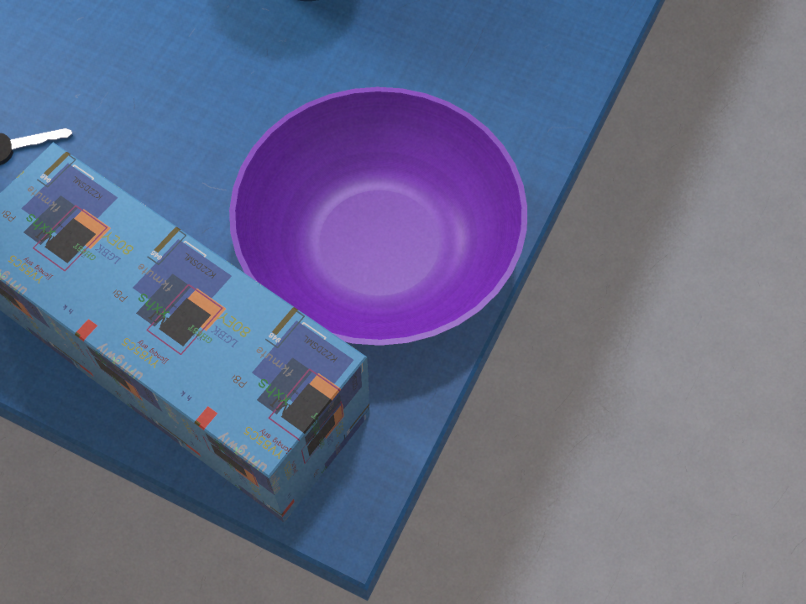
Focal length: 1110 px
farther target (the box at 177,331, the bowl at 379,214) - The bowl.
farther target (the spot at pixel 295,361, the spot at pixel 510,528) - The spot at pixel 510,528.
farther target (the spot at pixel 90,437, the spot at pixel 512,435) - The spot at pixel 512,435.
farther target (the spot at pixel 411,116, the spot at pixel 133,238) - The spot at pixel 411,116.
